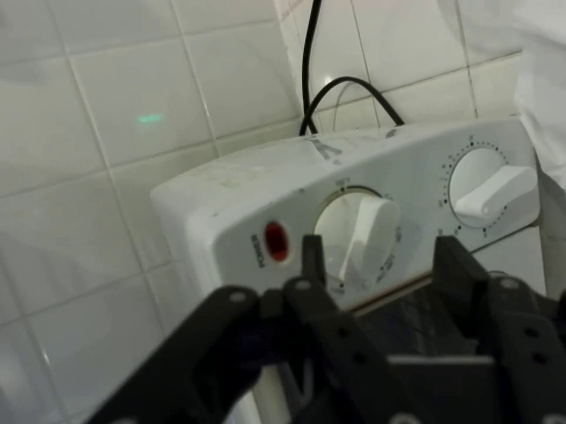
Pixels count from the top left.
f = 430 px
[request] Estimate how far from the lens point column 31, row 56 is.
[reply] 16.4 inches
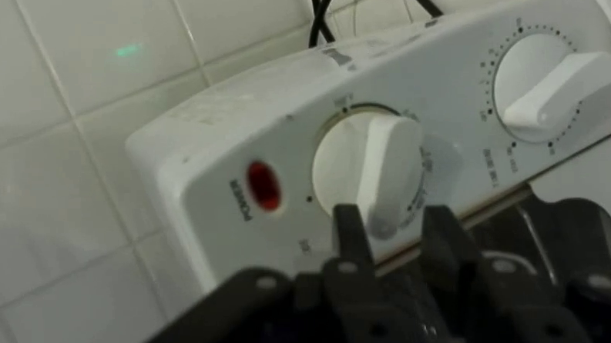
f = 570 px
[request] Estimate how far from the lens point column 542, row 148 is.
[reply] 8.4 inches
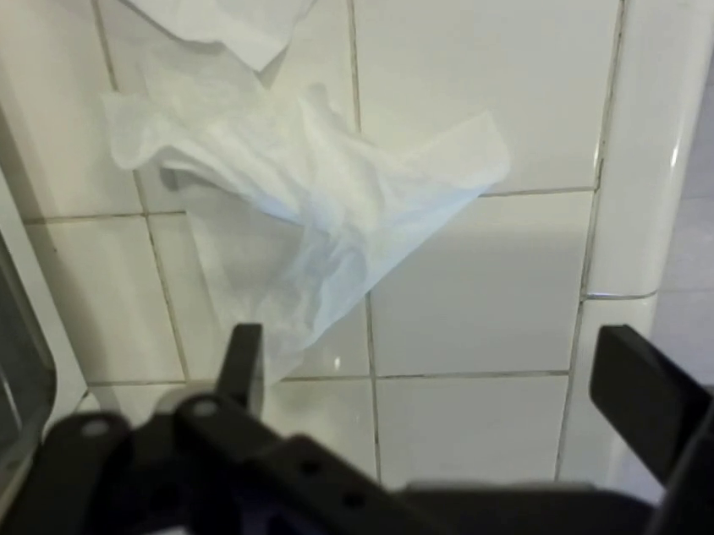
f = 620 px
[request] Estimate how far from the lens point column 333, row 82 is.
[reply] 11.9 inches
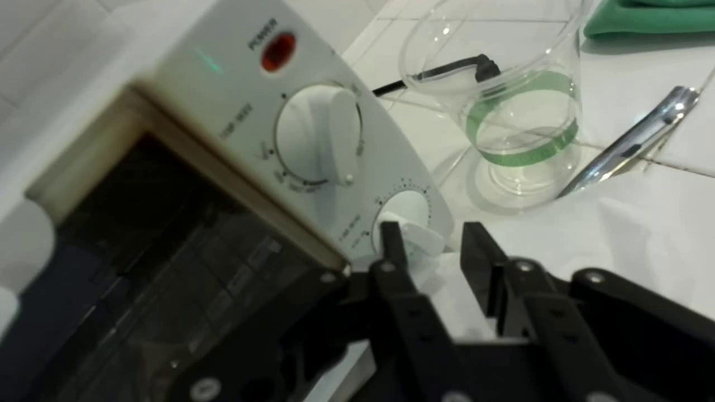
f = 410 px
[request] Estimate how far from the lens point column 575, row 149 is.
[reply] 9.9 inches
